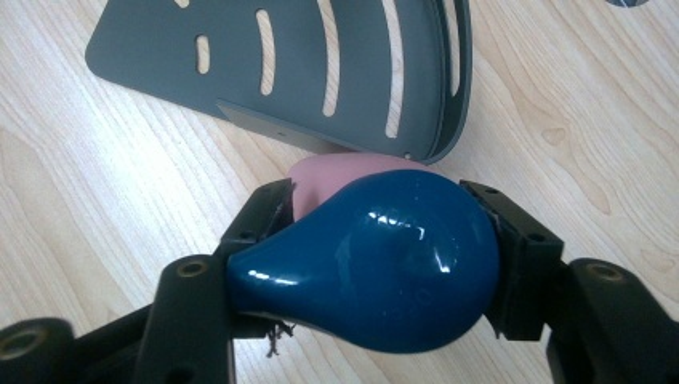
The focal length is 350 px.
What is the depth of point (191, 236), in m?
0.205
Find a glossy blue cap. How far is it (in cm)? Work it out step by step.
Pixel: (375, 272)
Endpoints: (344, 338), (390, 171)
Apparent size = sqrt((390 - 344)^2 + (338 - 171)^2) = 173 px
True size ≈ 3.7 cm
Distance = focal length * true size / apparent size = 350 * 3.7 / 173 = 7.5 cm
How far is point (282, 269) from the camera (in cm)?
7.3
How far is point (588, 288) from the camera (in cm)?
6.4
